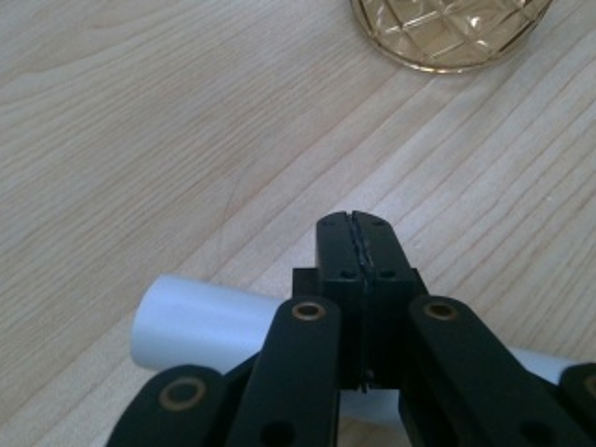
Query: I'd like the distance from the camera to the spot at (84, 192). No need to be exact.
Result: That's 14 cm.
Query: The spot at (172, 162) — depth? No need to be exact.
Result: Close to 14 cm.
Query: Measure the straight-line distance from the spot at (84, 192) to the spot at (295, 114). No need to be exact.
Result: 8 cm or so.
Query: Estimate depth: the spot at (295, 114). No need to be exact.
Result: 14 cm or so.
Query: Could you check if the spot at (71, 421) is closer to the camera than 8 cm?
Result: No.
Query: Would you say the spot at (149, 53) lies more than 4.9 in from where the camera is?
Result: Yes.
